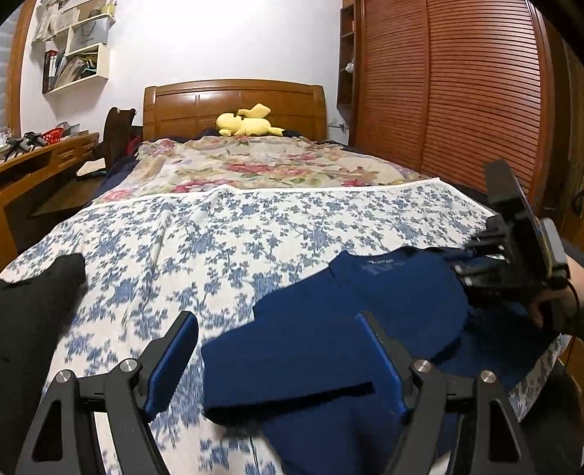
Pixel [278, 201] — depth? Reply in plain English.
Close to 64.3 centimeters.
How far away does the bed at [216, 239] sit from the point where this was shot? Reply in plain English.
It's about 44.4 centimeters away.
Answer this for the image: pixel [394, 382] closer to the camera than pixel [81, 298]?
yes
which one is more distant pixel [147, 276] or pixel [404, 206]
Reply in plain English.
Pixel [404, 206].
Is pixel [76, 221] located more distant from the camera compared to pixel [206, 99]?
no
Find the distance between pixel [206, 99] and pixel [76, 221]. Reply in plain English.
Just about 146.0 centimeters.
